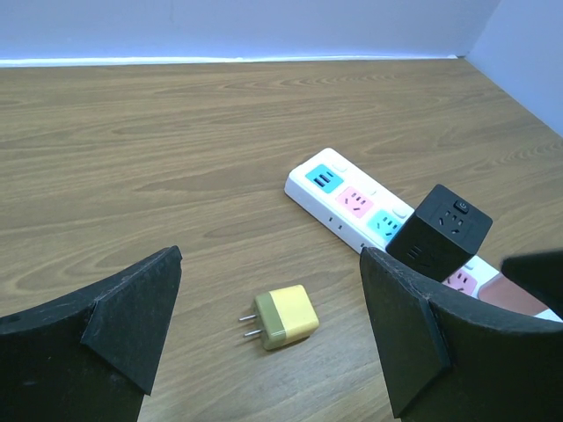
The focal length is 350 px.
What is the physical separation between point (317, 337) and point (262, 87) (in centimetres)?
37.3

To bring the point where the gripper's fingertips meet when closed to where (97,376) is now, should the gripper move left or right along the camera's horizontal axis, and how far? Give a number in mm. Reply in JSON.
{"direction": "left", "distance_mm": 40}

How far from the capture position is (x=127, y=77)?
45.9 centimetres

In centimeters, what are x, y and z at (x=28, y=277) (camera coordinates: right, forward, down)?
(-20.4, 27.2, 4.9)

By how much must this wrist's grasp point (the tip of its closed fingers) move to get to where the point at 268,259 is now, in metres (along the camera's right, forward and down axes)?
(-0.009, 0.183, 0.026)

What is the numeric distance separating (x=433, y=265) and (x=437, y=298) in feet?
0.772

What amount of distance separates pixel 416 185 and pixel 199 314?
32.0 centimetres

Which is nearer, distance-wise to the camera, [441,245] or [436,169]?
[441,245]

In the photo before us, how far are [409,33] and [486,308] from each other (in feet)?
2.413

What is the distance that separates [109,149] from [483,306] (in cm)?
38.8

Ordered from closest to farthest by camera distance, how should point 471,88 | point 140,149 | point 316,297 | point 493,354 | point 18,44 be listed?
point 493,354 → point 316,297 → point 140,149 → point 18,44 → point 471,88

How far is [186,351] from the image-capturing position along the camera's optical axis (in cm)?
26.5

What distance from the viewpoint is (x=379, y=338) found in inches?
4.97

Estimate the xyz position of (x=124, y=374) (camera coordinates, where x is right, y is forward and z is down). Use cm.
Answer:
(-4.6, 9.8, 4.6)

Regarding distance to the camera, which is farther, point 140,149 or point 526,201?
point 526,201

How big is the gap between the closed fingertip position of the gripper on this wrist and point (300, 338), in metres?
0.156

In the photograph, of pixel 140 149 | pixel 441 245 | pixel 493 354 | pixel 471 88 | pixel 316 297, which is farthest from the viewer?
pixel 471 88

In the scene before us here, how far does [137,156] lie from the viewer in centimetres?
37.5

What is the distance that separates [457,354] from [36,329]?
0.275 feet

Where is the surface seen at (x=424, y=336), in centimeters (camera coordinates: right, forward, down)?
(3.5, 8.6, 3.0)

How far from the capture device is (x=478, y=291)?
1.062ft

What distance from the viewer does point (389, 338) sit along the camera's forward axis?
0.374ft

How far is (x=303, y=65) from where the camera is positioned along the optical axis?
58.3 cm

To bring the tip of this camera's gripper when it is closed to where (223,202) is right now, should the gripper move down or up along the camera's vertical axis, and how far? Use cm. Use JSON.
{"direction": "up", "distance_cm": 3.0}

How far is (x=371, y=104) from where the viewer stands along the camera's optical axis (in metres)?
0.553

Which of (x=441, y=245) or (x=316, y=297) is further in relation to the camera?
(x=316, y=297)

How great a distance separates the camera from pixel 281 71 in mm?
555
